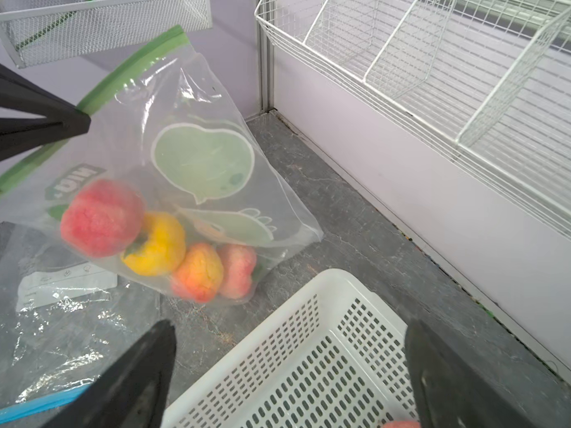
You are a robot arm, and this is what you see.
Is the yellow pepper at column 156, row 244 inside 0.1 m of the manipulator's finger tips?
No
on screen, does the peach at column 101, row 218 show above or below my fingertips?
In the photo, the peach at column 101, row 218 is above the fingertips.
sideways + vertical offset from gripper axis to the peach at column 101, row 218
Aligning the claw with the peach at column 101, row 218 in the gripper frame takes 17.2 cm to the left and 5.5 cm down.
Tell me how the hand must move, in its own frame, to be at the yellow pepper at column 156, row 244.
The hand-frame displacement from the fingertips to the yellow pepper at column 156, row 244 is 14.2 cm to the left, 10.2 cm down and 17.4 cm forward.
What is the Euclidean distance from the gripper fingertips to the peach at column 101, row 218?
The separation between the fingertips and the peach at column 101, row 218 measures 23.4 cm.
